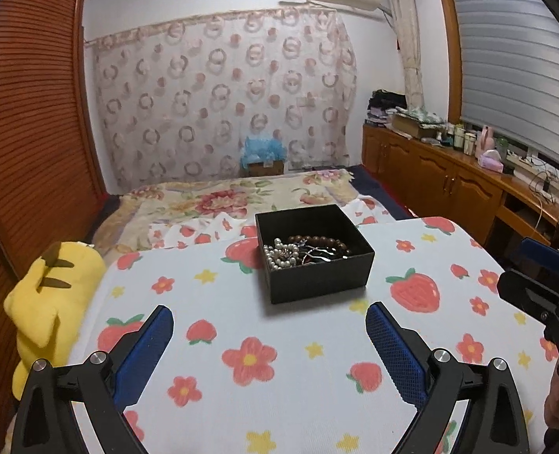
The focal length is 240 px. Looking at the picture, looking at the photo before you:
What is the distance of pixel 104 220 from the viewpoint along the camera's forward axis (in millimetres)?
910

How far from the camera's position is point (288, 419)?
16.1 cm

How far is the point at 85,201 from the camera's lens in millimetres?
878

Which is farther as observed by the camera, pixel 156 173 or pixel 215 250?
pixel 156 173

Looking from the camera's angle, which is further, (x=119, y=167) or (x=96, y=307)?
(x=119, y=167)

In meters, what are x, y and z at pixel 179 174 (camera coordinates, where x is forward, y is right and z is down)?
(2.008, -0.892, -0.483)

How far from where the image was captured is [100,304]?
0.886ft

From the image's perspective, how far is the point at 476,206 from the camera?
3.372 feet

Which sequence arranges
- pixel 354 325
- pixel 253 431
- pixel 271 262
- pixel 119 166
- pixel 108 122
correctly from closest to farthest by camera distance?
pixel 253 431 < pixel 354 325 < pixel 271 262 < pixel 108 122 < pixel 119 166

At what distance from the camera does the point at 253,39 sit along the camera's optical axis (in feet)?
5.099

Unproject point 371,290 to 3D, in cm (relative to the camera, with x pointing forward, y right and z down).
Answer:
(29.1, 12.1, 8.1)

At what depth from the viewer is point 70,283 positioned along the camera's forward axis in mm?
418

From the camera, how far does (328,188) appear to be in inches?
50.58

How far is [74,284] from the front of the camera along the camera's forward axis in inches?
16.72

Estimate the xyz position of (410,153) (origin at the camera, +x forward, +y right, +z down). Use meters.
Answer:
(1.548, 0.979, -0.557)

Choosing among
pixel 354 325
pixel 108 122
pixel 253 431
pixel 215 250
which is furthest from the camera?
pixel 108 122

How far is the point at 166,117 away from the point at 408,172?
1.995 meters

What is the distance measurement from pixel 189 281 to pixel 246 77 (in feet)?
6.376

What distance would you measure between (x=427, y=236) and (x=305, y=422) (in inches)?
14.60

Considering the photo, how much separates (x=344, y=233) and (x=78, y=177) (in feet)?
3.810

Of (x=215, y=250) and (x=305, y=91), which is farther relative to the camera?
(x=305, y=91)

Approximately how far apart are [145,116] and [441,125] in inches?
92.81

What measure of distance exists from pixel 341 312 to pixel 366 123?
225.0 cm
